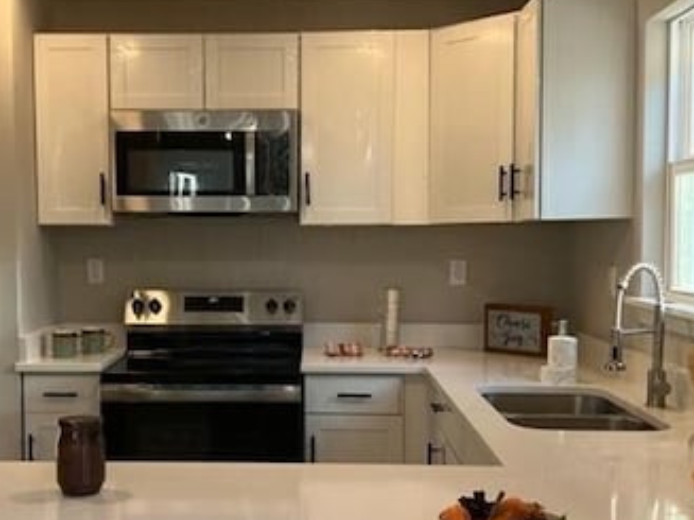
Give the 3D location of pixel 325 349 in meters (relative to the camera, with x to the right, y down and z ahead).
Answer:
(-0.10, 0.39, 4.05)

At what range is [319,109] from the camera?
3.81m

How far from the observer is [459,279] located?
416cm

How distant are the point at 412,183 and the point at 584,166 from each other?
81cm

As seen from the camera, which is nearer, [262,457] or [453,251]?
[262,457]

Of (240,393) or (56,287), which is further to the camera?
(56,287)

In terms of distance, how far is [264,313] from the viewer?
13.3 feet

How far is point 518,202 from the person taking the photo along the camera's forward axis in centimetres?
344

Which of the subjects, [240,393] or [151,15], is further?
[151,15]

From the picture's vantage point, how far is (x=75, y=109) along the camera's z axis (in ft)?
12.2

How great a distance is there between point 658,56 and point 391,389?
1493 millimetres

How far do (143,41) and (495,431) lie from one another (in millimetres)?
2285

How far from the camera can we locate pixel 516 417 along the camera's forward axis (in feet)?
9.61

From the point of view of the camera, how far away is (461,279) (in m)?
4.16

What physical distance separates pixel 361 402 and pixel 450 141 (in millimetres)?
1086

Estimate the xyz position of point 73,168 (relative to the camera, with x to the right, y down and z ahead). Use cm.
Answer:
(-112, -37, 373)

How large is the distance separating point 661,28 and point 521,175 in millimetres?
659

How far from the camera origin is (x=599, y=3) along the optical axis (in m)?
3.24

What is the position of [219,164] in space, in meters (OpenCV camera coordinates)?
(-0.51, -0.38, 3.69)

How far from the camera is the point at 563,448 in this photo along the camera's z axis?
2.09 m

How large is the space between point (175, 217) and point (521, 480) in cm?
243
